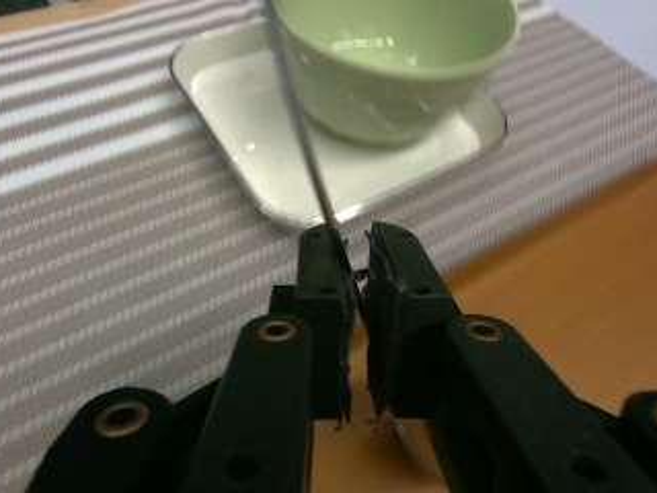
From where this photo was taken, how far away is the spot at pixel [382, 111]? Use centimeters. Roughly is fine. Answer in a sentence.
The depth of the spot at pixel [382, 111] is 20 centimeters.
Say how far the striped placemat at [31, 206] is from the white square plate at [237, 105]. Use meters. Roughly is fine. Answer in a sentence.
From the striped placemat at [31, 206] to the white square plate at [237, 105] it is 0.12 meters.
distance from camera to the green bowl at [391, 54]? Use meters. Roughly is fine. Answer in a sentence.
The estimated depth of the green bowl at [391, 54] from the camera is 0.27 meters.
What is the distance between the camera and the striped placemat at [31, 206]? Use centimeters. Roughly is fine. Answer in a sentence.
Measured from the camera, the striped placemat at [31, 206] is 20 centimeters away.
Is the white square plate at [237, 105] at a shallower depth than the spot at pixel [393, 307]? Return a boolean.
false
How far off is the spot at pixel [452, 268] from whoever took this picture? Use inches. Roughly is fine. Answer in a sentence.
The z-distance from the camera to the spot at pixel [452, 268] is 8 inches.
